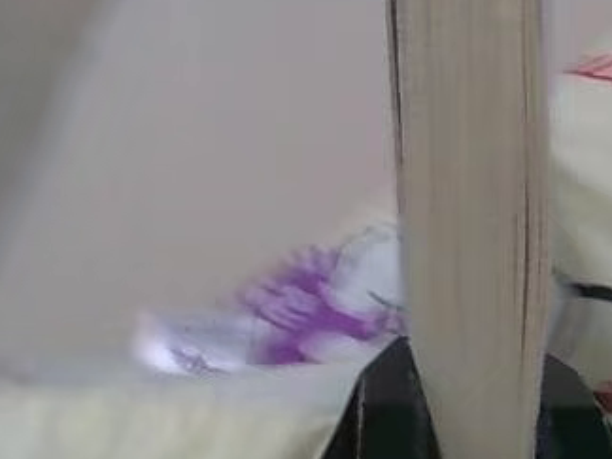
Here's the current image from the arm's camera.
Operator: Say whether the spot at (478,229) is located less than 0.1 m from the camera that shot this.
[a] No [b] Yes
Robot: b
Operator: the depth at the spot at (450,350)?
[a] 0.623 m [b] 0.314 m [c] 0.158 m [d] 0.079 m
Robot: d
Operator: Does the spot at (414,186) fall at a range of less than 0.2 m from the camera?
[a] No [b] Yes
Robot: b
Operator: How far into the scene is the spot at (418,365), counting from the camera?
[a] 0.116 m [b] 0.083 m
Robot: b
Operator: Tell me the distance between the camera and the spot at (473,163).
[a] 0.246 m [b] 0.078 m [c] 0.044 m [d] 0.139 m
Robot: b
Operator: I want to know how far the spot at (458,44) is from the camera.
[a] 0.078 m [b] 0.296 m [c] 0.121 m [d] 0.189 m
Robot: a
